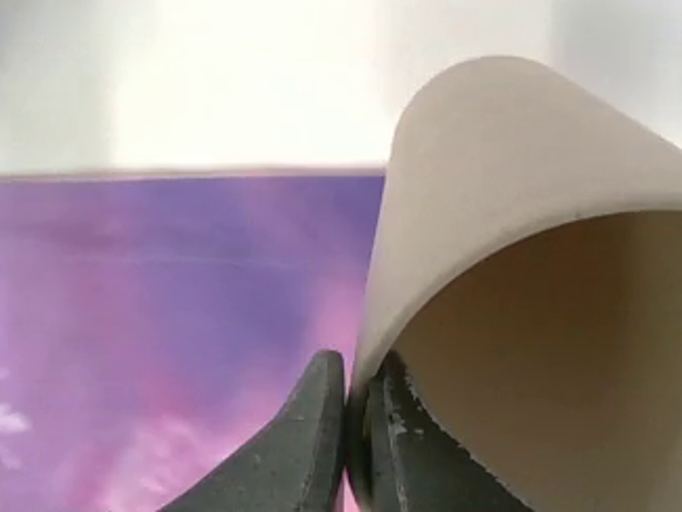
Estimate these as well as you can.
(1) How far off is the cup at (611, 286) from whoever took this picture? Report lengths in mm. A rough figure will do. Format: JSON
Solution: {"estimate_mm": 214}
